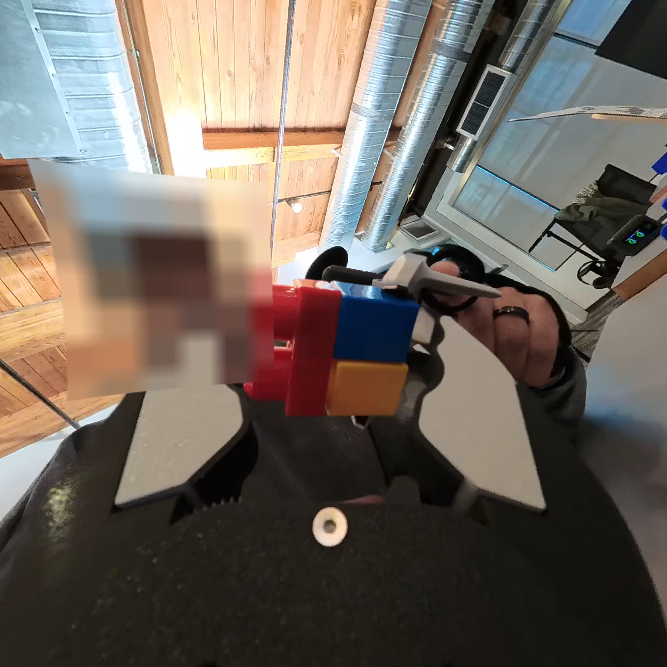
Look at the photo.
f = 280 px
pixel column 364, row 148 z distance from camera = 276 centimeters
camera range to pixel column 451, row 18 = 243 centimeters
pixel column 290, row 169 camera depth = 309 centimeters
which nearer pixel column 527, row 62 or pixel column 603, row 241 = Pixel column 603, row 241
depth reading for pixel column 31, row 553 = 5 centimeters
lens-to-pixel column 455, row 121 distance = 411 centimeters
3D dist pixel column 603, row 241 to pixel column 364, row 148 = 214 centimeters
